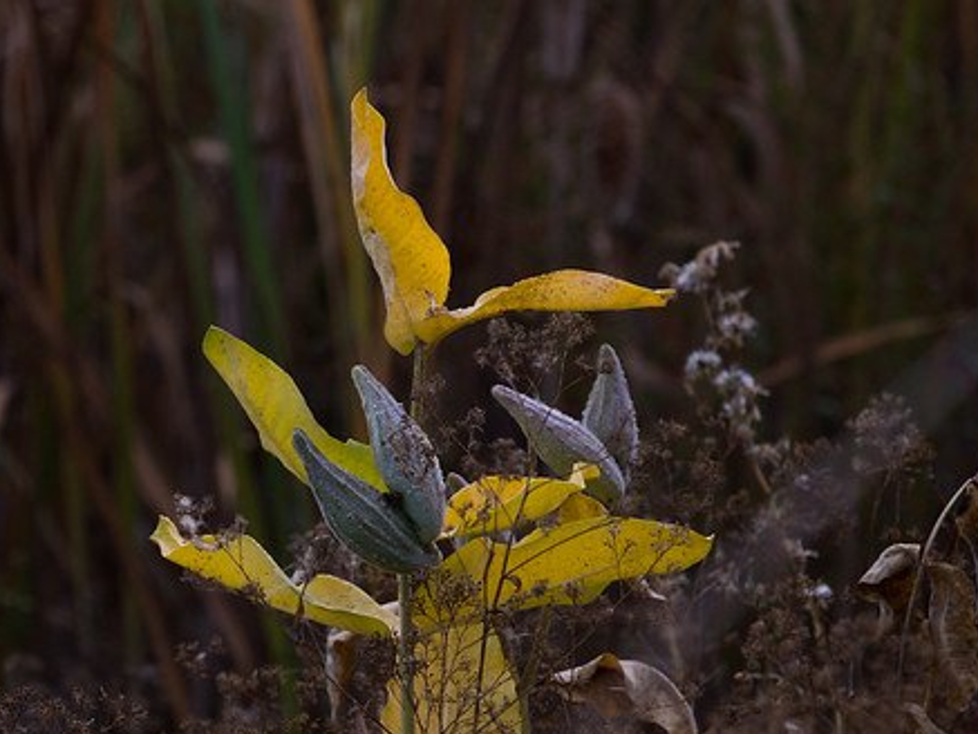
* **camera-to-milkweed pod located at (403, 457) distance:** 46.3 inches
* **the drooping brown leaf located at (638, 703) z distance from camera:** 51.4 inches
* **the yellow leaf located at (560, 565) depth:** 47.4 inches
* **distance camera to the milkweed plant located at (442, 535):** 47.3 inches
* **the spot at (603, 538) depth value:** 46.6 inches
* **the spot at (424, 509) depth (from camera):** 46.7 inches
